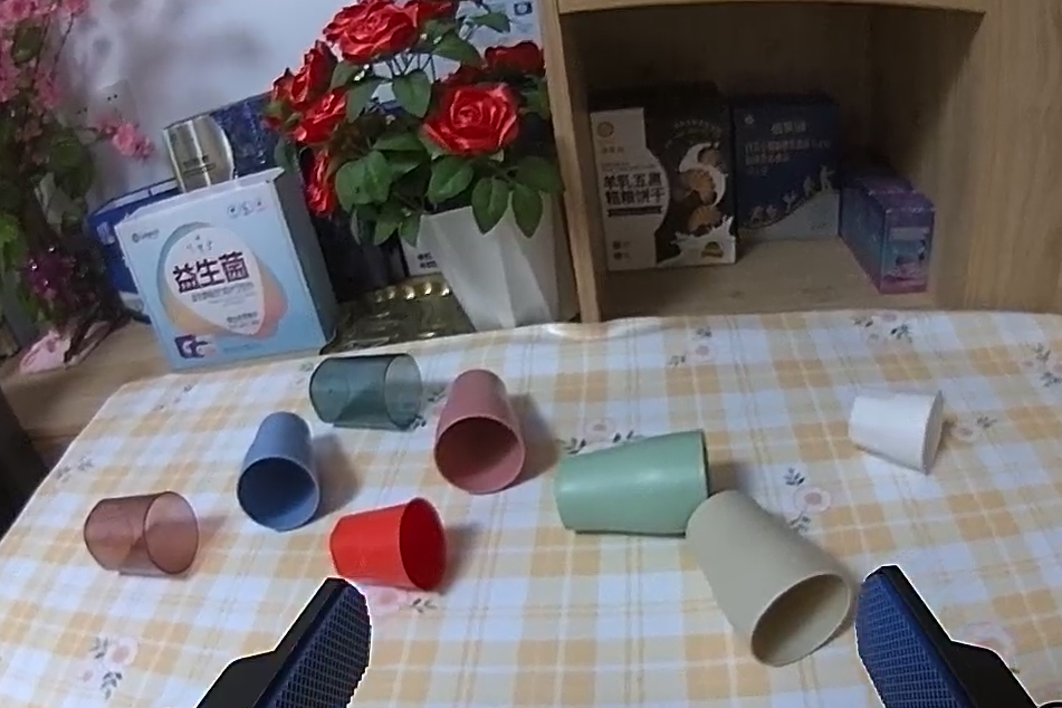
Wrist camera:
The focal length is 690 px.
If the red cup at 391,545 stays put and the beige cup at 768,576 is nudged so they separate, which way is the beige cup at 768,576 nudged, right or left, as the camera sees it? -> Right
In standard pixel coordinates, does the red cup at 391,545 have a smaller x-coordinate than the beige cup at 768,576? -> Yes
